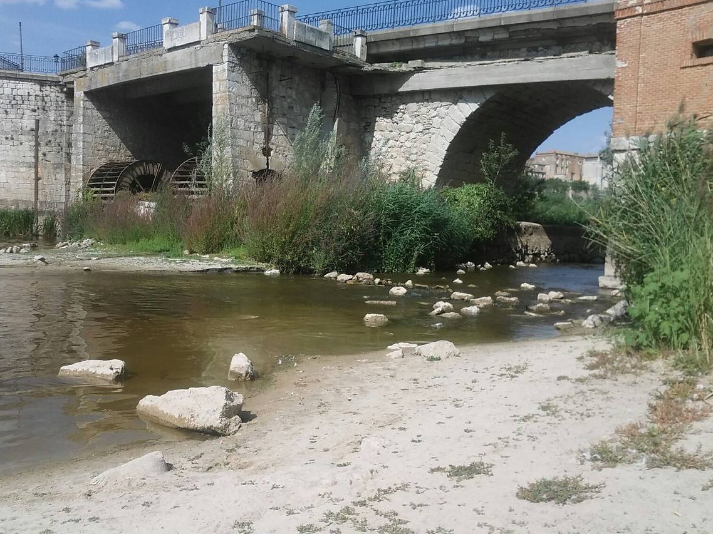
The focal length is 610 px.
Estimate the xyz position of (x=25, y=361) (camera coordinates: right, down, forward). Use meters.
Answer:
(-2.82, 0.80, 5.16)

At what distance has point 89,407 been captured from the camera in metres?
4.11

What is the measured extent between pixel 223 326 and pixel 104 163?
1670 centimetres

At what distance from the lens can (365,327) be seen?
7306 millimetres

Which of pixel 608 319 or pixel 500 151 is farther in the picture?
pixel 500 151

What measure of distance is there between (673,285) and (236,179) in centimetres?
1192

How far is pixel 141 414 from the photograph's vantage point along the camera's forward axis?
3.97 meters

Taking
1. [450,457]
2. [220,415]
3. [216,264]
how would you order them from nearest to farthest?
[450,457]
[220,415]
[216,264]

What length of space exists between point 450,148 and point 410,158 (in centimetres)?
135

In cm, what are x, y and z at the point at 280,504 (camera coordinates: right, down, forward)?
(-31, 98, 251)

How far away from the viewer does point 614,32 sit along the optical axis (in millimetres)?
14505

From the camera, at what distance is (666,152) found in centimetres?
566

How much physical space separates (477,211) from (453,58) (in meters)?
4.55

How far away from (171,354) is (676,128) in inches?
211

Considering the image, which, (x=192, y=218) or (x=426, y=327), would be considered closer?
(x=426, y=327)

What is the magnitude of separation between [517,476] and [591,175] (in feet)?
210

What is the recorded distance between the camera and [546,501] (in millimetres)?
2439

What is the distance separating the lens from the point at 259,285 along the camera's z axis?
10.4 meters

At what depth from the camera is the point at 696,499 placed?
92.6 inches

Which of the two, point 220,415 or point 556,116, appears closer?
point 220,415

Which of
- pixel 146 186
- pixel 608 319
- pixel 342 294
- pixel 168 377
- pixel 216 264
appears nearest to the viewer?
pixel 168 377

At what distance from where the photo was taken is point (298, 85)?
1753 cm

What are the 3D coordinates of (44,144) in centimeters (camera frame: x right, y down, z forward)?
(-1160, -456, 2252)
